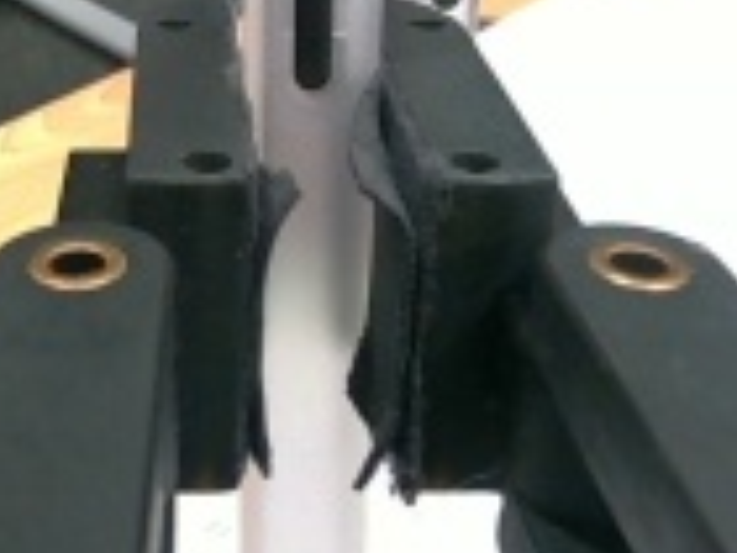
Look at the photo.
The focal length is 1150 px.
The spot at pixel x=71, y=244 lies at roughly 7.7 centimetres from the camera.
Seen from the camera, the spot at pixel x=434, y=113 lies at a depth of 9.2 centimetres.
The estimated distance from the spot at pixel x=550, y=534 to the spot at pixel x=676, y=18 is 40.9 centimetres.
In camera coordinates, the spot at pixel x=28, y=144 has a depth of 40.0 centimetres.
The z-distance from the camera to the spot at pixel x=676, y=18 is 46.2 centimetres.
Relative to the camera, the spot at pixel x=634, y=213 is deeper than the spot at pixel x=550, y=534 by 27.5 centimetres.
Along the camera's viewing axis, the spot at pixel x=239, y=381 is 8.8 centimetres out.
